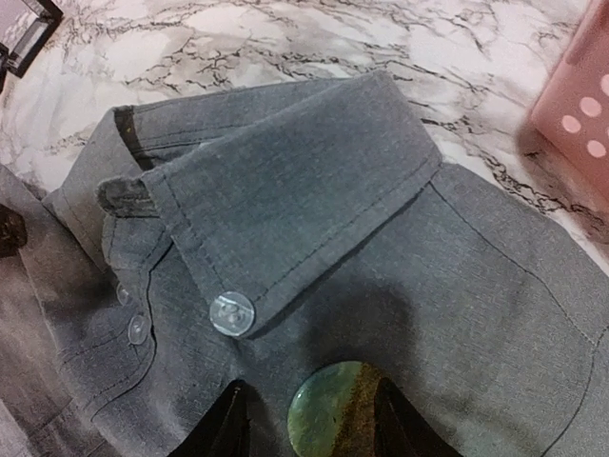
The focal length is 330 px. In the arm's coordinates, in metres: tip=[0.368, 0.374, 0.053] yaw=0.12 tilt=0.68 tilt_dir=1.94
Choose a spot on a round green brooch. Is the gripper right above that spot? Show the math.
Round green brooch: at (333, 410)
Where the gripper would land: (313, 389)
Error right in the image ≈ 0.007 m
Error up in the image ≈ -0.008 m
Image right, in the arm's axes = (cos(yaw), sin(yaw)) = (cos(0.12), sin(0.12)) = (0.993, 0.120)
Image up, in the arm's axes = (-sin(yaw), cos(yaw)) = (-0.120, 0.993)
Move = error right * image right + error up * image up = 0.007 * (0.993, 0.120) + (-0.008) * (-0.120, 0.993) = (0.008, -0.007) m
New position = tip + move = (0.368, 0.374) + (0.008, -0.007) = (0.376, 0.367) m
Length of the move = sqrt(0.008^2 + (-0.007)^2) = 0.011 m
Lined up (within 0.02 m)? 0.011 < 0.02, so yes
